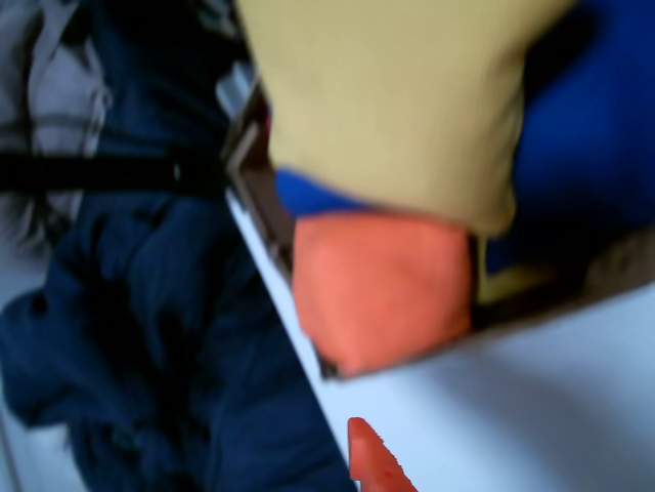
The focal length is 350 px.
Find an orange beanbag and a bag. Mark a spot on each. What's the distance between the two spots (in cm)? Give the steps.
Orange beanbag: at (384, 288), depth ≈ 11.9 cm
Bag: at (394, 92), depth ≈ 8.5 cm
Difference in the image plane ≈ 5.0 cm
Depth difference = 11.9 − 8.5 = 3.4 cm
Straight-line distance = √(difference in the image plane² + depth difference²) = √(5.0² + 3.4²) = 6.0 cm
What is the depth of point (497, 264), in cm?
13.4
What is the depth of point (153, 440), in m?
0.47
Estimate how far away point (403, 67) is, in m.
0.08
